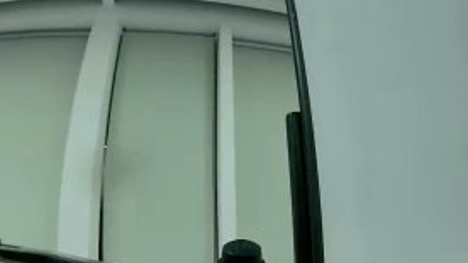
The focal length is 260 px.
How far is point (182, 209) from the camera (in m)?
1.807
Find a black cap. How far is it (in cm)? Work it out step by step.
Location: (243, 260)
Edges: (219, 258), (261, 258)
Size in the image = 261 − 219 = 42 px
Real size ≈ 1.5 cm
Depth = focal length × real size / size in the image = 260 × 1.5 / 42 = 9.3 cm
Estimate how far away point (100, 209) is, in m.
1.677
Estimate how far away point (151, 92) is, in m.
1.923
